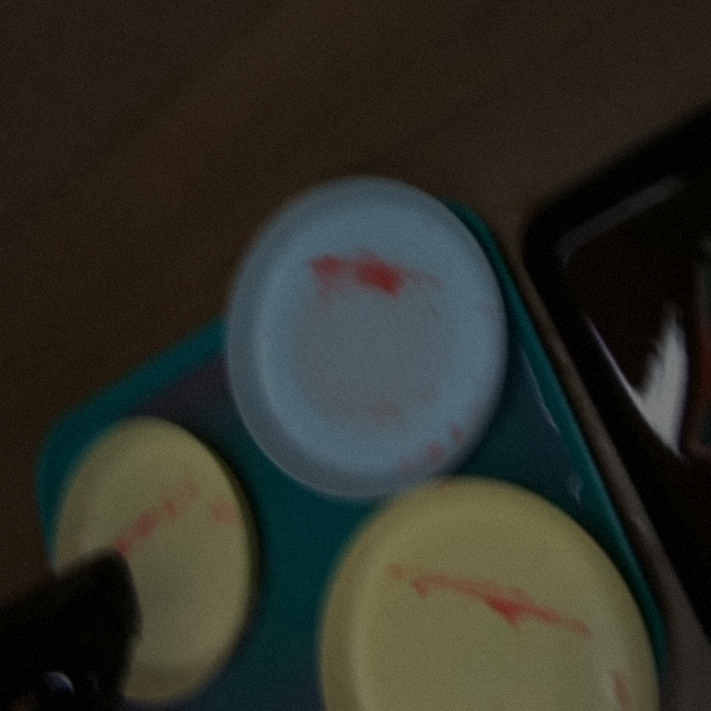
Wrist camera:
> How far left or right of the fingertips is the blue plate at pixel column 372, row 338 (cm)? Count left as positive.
+4.2
